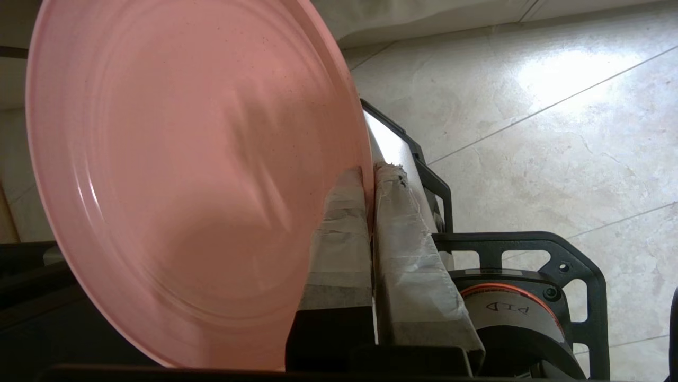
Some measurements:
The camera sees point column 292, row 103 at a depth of 15.5 cm.
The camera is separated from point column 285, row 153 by 16.7 cm.
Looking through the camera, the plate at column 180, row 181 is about 19.1 cm away.
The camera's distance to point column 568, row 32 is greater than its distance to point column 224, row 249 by 56.7 cm.
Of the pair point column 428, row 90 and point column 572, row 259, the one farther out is point column 428, row 90.
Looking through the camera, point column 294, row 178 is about 16.8 cm away.
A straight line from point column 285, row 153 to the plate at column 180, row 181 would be 6.8 cm long.
